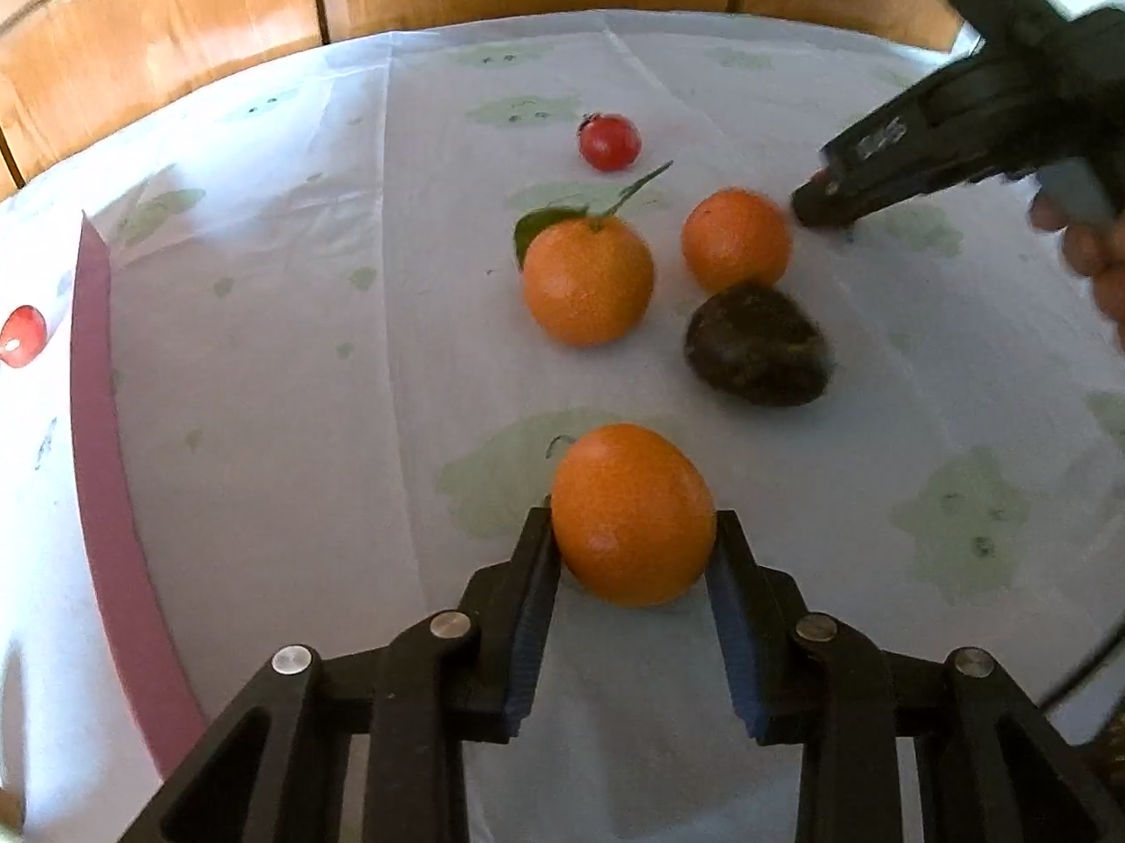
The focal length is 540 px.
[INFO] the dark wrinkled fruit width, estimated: 4 centimeters.
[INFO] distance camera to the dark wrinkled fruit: 15 centimeters.
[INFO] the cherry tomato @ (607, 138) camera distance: 23 centimeters.
